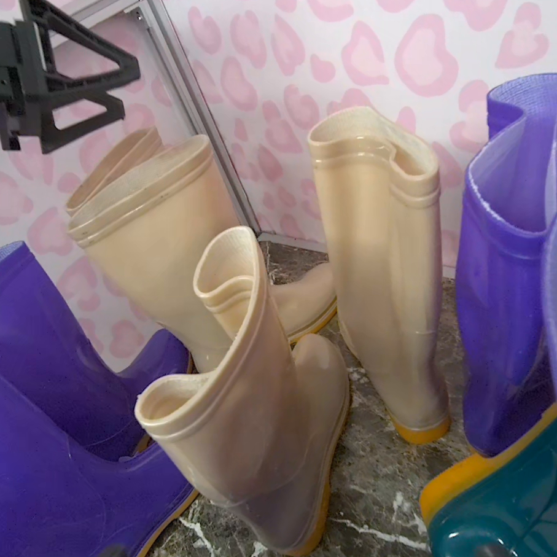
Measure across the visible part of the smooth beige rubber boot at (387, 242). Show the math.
Physical size ≈ 28.8 cm
Endpoints: (365, 107), (421, 442)
Apparent size = sqrt((421 - 365)^2 + (442 - 107)^2) = 340 px
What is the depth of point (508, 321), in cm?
23.0
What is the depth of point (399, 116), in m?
0.49
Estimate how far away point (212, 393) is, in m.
0.21
